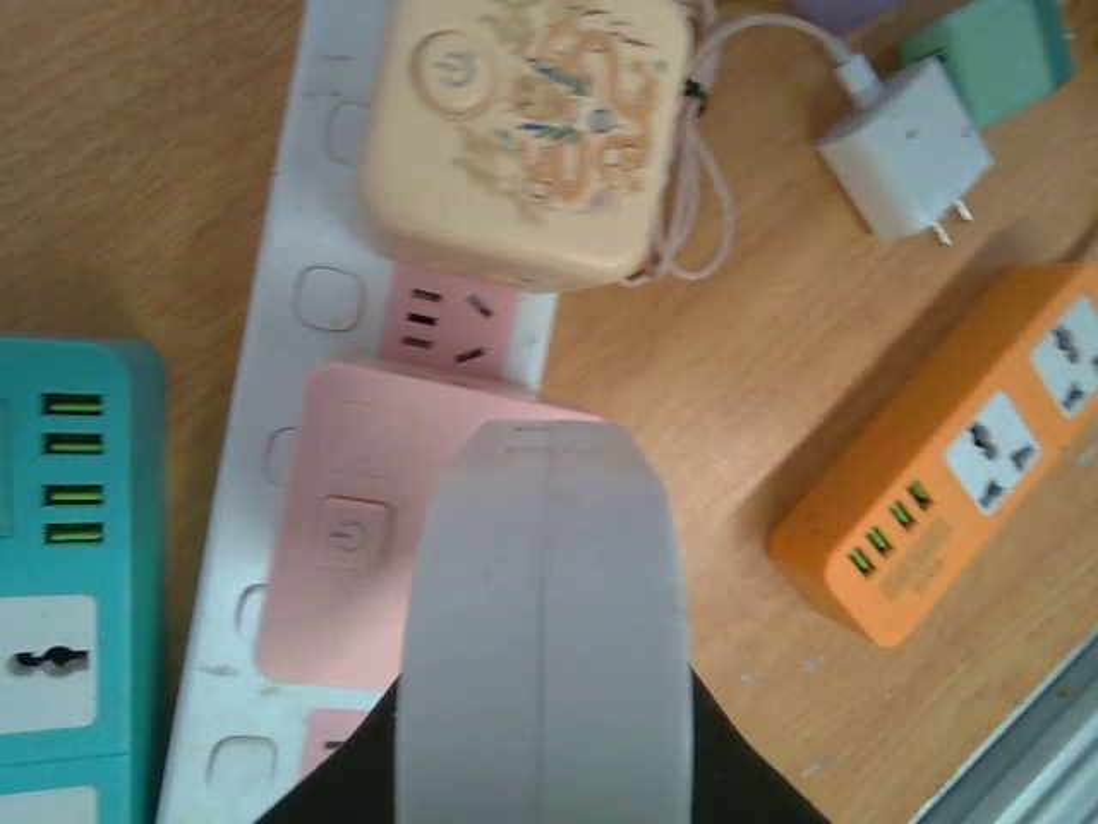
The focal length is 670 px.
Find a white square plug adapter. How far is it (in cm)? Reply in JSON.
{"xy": [910, 155], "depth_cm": 21.7}
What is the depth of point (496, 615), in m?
0.054
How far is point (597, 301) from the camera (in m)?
0.221
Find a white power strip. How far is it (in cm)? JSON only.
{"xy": [237, 754], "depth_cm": 17.5}
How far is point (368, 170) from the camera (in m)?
0.116
